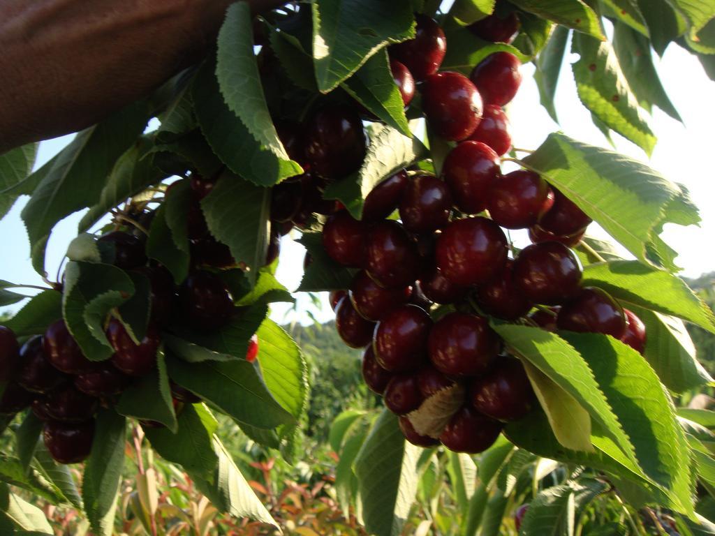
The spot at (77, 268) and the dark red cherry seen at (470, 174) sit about 14.4 cm from each other.
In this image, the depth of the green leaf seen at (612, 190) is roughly 30.6 cm.
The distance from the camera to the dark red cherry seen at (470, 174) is 32.5 cm.
